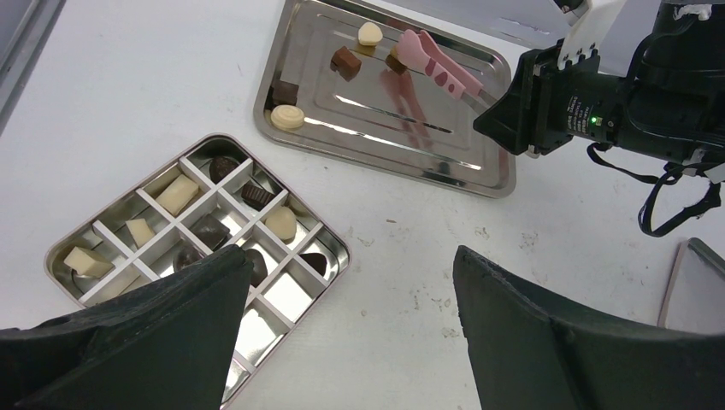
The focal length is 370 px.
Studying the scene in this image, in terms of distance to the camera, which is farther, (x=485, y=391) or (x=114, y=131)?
(x=114, y=131)

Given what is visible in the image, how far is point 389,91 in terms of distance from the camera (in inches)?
19.64

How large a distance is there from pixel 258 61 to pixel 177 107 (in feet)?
0.38

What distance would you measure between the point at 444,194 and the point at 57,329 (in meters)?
0.43

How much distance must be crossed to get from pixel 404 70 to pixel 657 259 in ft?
1.51

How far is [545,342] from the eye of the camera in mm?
74

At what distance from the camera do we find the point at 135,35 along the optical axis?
0.42 meters

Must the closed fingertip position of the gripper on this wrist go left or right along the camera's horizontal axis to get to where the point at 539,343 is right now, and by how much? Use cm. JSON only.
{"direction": "right", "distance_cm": 4.2}

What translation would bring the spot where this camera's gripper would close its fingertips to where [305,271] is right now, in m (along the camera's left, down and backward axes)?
(0.044, 0.038, -0.184)

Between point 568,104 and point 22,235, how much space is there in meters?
0.50

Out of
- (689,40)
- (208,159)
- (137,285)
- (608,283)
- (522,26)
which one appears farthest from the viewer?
(522,26)

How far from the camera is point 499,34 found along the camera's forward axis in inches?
24.65

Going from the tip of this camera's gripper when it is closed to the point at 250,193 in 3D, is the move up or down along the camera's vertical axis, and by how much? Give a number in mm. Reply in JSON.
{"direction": "up", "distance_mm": 33}

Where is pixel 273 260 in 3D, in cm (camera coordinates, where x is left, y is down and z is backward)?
(8.2, 4.7, -34.8)

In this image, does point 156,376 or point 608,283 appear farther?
point 608,283

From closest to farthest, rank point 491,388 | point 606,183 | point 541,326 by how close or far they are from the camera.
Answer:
point 541,326, point 491,388, point 606,183

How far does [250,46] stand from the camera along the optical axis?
1.507 ft

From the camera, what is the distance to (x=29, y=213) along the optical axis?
32.9cm

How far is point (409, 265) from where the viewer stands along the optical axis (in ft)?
1.38

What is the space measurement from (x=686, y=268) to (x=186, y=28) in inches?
30.08

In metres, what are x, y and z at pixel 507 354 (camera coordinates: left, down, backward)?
(-0.037, 0.037, -0.093)

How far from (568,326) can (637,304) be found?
555 millimetres

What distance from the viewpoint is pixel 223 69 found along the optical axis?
43.8cm

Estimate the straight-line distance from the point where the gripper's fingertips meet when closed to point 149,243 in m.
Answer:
0.23

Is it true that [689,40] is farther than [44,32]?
No

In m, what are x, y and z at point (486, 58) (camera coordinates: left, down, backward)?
(-0.197, -0.237, -0.576)

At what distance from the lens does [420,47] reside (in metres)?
0.44
